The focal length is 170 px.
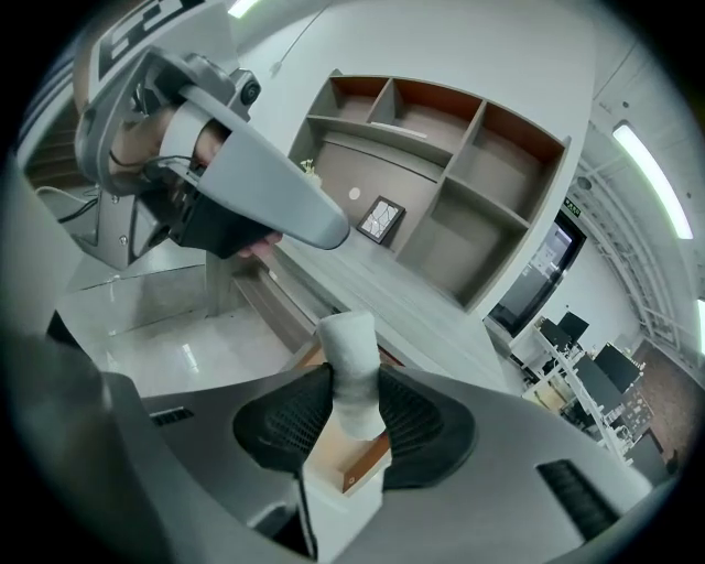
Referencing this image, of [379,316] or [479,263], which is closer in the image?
[379,316]

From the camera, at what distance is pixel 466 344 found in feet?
0.831

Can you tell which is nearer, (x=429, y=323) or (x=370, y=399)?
(x=370, y=399)

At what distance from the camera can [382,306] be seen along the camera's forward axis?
0.738ft

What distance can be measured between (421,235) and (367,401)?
54.3 cm

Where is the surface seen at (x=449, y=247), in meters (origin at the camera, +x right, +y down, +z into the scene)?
(0.311, -0.116, 0.500)

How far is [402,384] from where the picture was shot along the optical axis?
0.076 metres

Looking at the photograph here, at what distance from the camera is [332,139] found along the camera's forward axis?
60.5 centimetres

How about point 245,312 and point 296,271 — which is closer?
point 296,271

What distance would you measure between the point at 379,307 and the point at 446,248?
1.380 feet

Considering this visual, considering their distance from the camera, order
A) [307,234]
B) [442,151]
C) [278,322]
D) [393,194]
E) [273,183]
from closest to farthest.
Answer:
1. [273,183]
2. [307,234]
3. [442,151]
4. [393,194]
5. [278,322]

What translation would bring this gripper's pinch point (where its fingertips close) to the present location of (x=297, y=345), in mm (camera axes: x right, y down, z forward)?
(-218, 194, 503)

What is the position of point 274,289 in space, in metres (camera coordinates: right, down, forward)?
(-0.381, 0.032, 0.740)

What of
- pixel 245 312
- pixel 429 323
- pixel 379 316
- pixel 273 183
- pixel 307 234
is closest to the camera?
pixel 273 183

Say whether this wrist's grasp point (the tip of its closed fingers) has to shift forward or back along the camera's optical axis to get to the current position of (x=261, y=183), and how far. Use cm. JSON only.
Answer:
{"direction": "back", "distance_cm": 5.0}

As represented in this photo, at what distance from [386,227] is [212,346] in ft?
3.101

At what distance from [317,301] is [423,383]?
212 millimetres

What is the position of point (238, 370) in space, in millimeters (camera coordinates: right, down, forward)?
(-536, 405, 617)

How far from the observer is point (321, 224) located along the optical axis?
0.082m

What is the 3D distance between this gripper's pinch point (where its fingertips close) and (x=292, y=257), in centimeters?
16.3

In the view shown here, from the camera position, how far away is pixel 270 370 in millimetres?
699

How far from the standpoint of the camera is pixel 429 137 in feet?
1.453

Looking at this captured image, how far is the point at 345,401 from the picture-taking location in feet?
0.323

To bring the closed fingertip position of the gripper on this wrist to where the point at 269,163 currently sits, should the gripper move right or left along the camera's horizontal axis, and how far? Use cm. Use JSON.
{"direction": "left", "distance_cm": 2.7}

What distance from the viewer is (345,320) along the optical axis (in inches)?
4.01

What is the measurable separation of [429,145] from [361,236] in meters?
0.345

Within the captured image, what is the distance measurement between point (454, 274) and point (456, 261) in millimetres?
45
